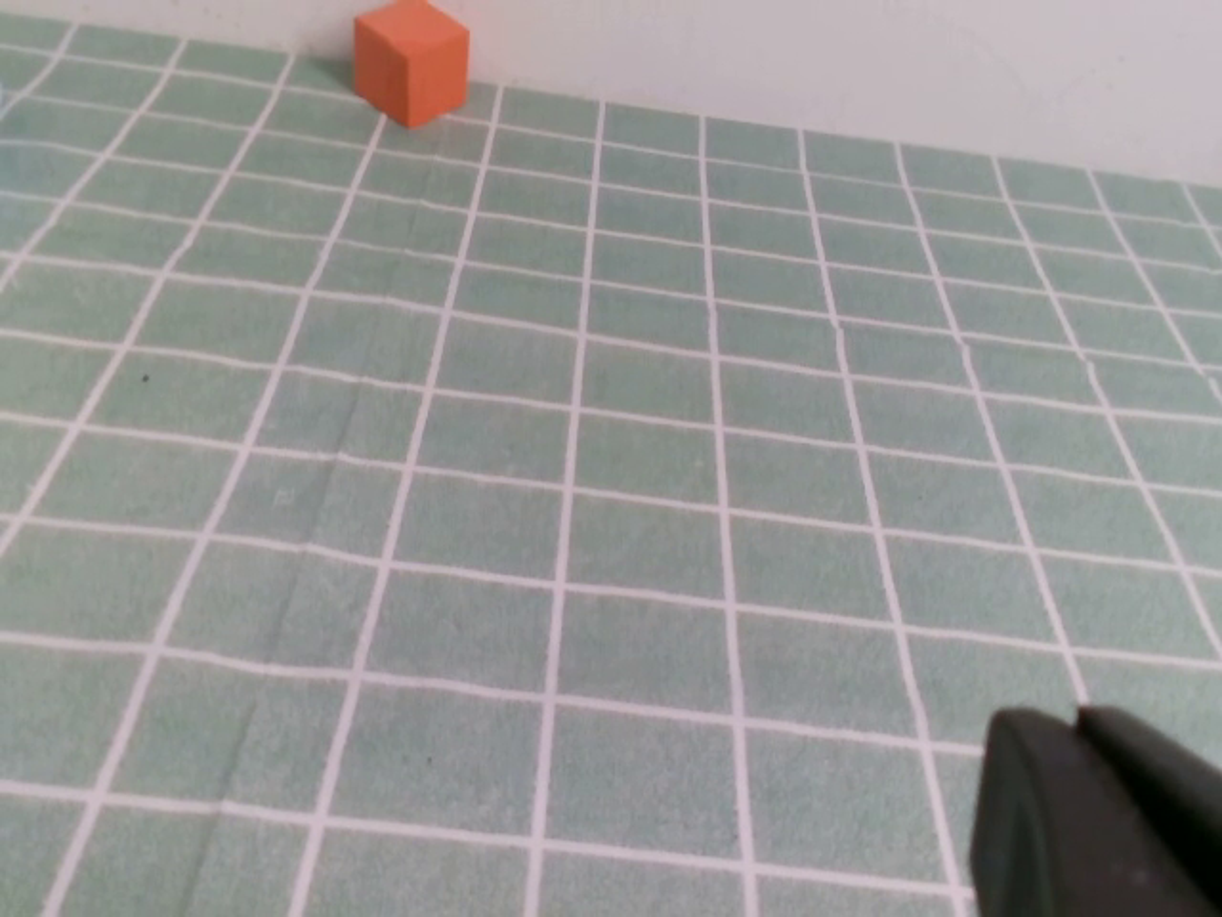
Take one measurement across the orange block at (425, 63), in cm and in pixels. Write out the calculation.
True size ~ 5.1 cm
Opposite edges: (354, 63), (468, 63)
Size in the image = 468 - 354 = 114 px
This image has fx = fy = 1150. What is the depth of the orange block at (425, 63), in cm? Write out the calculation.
Depth = focal length * true size / size in the image = 1150 * 5.1 / 114 = 51.4 cm
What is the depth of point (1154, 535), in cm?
38.6
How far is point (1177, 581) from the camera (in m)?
0.370
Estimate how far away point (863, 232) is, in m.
0.508
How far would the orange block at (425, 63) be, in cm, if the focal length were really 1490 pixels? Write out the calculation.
Depth = focal length * true size / size in the image = 1490 * 5.1 / 114 = 66.7 cm
